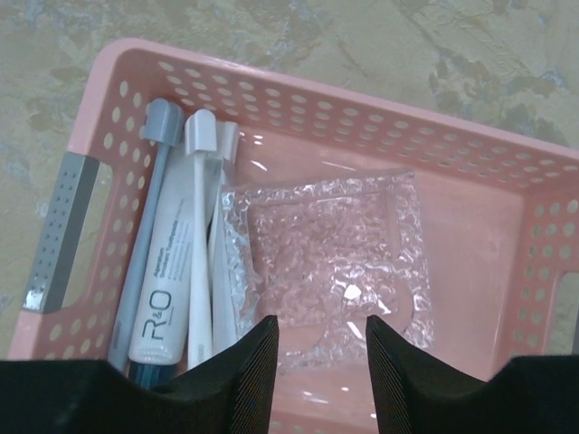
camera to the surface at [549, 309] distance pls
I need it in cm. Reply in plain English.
The depth is 23 cm.
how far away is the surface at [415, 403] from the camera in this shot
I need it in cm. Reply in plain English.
About 6 cm from the camera.
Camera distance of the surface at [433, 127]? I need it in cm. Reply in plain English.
That's 21 cm.
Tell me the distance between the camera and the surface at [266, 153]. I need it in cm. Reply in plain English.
Depth: 29 cm.
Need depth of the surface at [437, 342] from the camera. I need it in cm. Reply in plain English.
Around 27 cm.
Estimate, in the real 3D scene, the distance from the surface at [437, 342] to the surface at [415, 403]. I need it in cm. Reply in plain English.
Approximately 23 cm.
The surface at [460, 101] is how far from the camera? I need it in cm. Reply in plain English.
I'd say 29 cm.
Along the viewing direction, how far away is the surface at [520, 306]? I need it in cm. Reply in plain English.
Looks like 26 cm.
